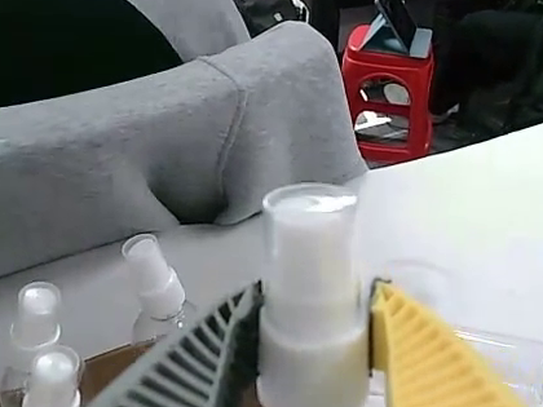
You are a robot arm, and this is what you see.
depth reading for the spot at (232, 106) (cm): 51.6
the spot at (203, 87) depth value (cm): 49.5
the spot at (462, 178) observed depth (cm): 57.6
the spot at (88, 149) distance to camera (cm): 48.7
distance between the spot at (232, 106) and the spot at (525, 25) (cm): 106.7
